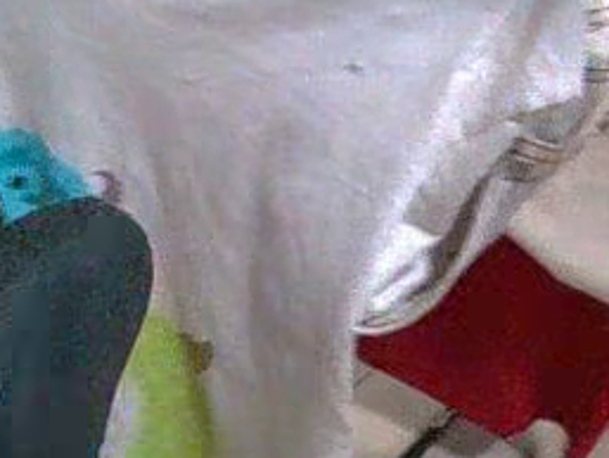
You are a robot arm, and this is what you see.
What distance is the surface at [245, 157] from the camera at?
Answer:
17.9 inches.
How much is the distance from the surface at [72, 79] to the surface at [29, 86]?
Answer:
1.0 inches.
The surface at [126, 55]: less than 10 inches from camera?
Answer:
No.
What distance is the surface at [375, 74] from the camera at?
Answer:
16.0 inches.
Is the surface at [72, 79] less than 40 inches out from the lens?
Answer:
Yes.
